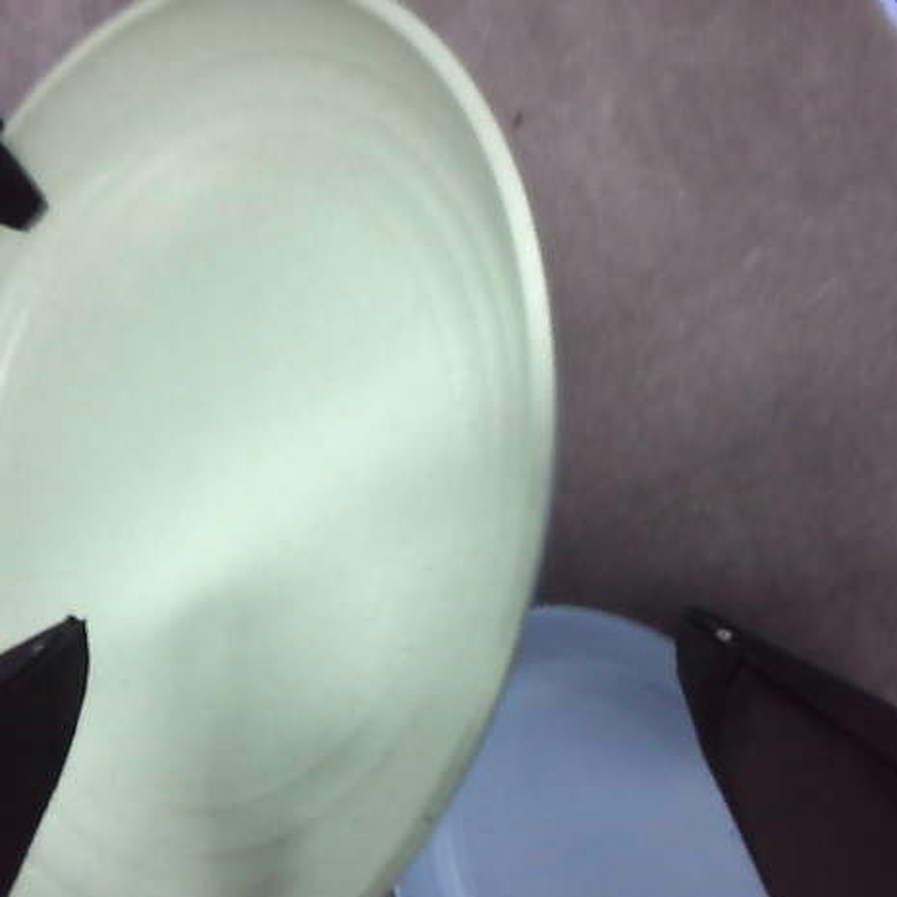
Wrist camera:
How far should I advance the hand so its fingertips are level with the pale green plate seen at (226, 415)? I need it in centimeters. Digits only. 5.6
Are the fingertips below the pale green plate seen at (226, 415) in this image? yes
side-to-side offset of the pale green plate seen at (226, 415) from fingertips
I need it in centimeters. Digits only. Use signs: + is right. -3.2
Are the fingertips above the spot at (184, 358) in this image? no
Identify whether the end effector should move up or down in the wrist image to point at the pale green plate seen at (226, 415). up
